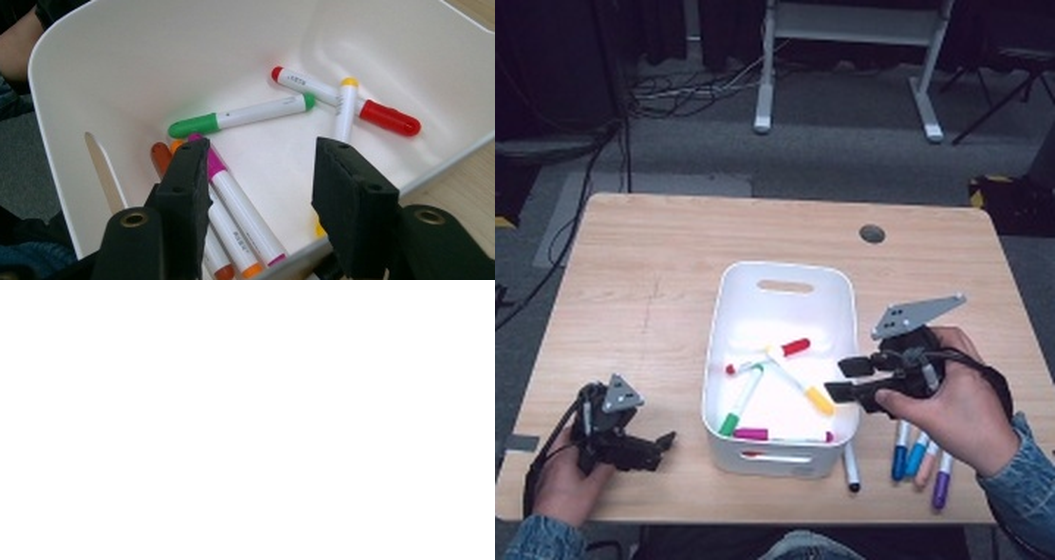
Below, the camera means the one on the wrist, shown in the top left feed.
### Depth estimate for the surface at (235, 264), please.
23.5 centimetres.

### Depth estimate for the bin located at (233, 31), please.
25.3 centimetres.

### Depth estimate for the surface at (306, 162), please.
26.9 centimetres.

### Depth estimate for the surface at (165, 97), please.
26.5 centimetres.

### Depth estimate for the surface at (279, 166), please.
27.1 centimetres.

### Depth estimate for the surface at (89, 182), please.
15.7 centimetres.

